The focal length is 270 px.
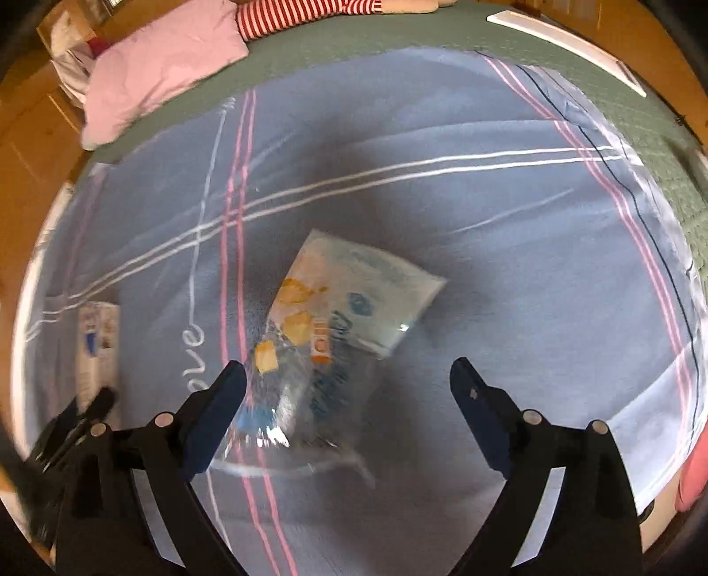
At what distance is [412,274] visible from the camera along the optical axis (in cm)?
16.3

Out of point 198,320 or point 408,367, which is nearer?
point 408,367

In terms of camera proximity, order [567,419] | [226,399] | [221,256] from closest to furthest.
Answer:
[226,399]
[567,419]
[221,256]

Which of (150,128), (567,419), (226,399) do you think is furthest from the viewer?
(150,128)

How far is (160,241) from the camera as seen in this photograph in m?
0.219

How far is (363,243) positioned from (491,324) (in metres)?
0.096

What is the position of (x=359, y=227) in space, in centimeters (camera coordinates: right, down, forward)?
(0.6, -4.1, 18.2)

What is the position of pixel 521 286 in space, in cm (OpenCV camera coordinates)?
(10.7, -0.1, 14.7)

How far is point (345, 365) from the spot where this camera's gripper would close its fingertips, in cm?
2.2

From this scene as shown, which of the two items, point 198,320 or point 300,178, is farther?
point 300,178

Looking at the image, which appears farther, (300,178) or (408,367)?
(300,178)

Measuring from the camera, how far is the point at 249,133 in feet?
0.845

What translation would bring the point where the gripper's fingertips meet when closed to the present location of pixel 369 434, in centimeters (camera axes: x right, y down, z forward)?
(0.9, 4.3, 0.3)

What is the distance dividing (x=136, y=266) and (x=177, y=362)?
12.7 cm

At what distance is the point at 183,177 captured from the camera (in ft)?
0.829

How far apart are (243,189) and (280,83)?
0.738ft

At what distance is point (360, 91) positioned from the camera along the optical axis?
25.4 centimetres

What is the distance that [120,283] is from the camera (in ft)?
0.695

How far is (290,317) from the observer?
0.154m

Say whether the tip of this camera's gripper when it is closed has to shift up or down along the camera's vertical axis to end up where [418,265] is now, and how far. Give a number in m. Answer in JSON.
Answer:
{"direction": "up", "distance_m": 0.050}

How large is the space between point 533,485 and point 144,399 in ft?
0.809

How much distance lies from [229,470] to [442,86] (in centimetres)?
40.8

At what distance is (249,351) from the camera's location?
0.162m

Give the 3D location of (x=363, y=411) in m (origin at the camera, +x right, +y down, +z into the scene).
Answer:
(0.007, 0.068, 0.138)

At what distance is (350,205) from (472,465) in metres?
0.185

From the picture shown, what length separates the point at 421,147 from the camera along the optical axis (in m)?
0.203

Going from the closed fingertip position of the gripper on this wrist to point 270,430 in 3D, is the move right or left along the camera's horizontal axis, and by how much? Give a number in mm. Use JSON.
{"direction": "left", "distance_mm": 49}
